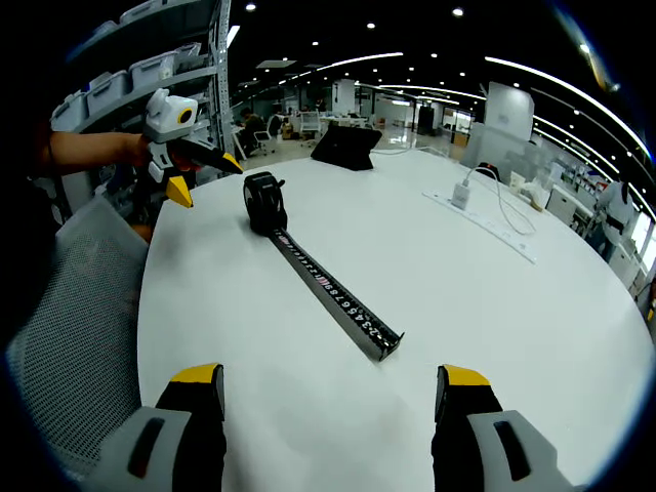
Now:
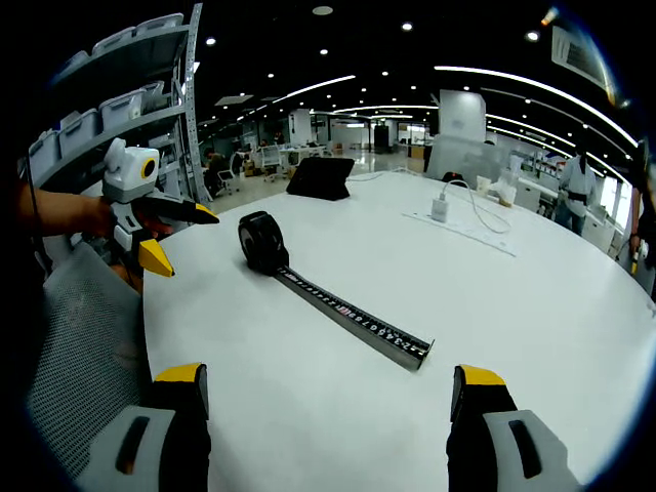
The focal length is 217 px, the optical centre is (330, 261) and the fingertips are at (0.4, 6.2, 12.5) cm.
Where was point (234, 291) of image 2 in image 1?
[231, 246]
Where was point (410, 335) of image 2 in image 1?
[381, 321]
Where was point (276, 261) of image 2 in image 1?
[273, 223]
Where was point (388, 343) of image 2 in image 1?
[356, 325]
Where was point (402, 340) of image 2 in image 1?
[371, 325]
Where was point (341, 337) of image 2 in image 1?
[315, 310]
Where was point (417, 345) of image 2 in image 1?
[385, 334]
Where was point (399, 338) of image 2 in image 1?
[368, 322]
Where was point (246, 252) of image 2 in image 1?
[248, 210]
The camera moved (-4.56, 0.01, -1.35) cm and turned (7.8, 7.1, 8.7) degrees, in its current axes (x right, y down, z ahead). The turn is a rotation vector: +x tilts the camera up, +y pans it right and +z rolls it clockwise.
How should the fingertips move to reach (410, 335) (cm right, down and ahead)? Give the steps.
Same point in image 1: (381, 321)
Lens distortion: too large to triangulate
Estimated depth ≈ 19.6 cm
Right of the camera ≈ 7.9 cm
Down from the camera ≈ 7.4 cm
From the fingertips = (right, down, depth) - fingertips = (7.9, 7.4, 19.6) - (0.4, 6.2, 12.5) = (7.5, 1.2, 7.1) cm
Would closing now pinch that exact spot? no
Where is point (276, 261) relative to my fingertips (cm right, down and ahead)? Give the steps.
Same point in image 1: (273, 223)
Lens distortion: small
Without the rotation = (273, 223) rotated by (-7.8, -7.1, -8.7) degrees = (241, 263)
Parallax in x = 241 - 276 = -35 px
Pixels from centre = 241 - 330 = -89 px
Depth = (focal length × move right - pixels from centre × move ahead) / parallax = (217 × (-4.56) - (-89) × (-1.35)) / (-35) = (-989.52 - 120.15) / (-35) = -1109.67 / (-35) = 31.7 cm
Right of the camera ≈ -8.1 cm
Down from the camera ≈ 0.1 cm
From the fingertips = (right, down, depth) - fingertips = (-8.1, 0.1, 31.7) - (0.4, 6.2, 12.5) = (-8.5, -6.1, 19.2) cm
Would closing now pinch that exact spot? no
